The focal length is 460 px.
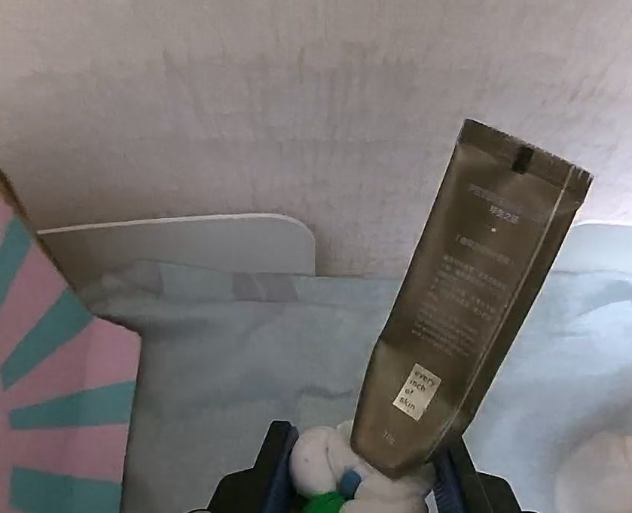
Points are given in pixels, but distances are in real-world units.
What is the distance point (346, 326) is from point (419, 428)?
0.301 ft

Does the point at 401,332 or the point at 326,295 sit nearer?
the point at 401,332

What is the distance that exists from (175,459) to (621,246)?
0.22 m

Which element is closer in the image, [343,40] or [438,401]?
[438,401]

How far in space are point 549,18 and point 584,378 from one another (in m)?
0.14

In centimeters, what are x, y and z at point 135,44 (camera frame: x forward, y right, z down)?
(14.5, -6.5, -7.8)

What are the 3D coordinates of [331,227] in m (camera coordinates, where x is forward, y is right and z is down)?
(0.215, 0.007, -0.013)

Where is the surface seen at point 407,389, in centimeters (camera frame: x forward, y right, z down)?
(9.0, 1.9, 2.7)

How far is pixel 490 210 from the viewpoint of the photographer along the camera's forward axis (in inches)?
2.92

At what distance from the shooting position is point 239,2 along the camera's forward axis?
136 mm

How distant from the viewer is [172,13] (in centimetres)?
13.7

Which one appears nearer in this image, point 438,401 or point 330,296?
point 438,401

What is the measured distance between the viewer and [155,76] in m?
0.16

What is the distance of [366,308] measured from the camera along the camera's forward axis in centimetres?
18.4

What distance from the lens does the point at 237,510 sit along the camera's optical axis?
78 millimetres

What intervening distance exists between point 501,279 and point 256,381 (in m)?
0.12

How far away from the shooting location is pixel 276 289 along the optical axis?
0.623 feet

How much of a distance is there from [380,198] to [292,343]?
2.93 inches

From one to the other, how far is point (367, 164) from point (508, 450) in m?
0.13

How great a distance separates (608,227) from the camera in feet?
0.64

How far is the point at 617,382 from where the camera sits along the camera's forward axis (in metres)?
0.16
